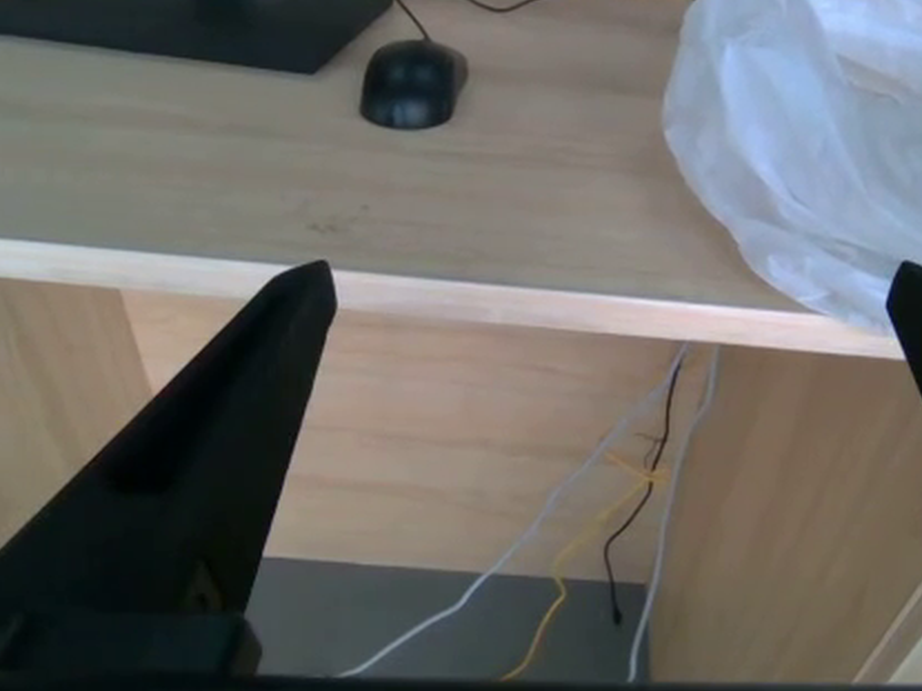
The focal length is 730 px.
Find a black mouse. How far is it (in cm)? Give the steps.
Pixel: (414, 78)
Endpoints: (363, 84), (463, 84)
Apparent size = 463 - 363 = 100 px
Actual size: about 5.6 cm
Distance from the camera = focal length * actual size / apparent size = 730 * 5.6 / 100 = 40.9 cm
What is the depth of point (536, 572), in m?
1.187
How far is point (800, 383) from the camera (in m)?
0.646
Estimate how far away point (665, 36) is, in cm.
57.8
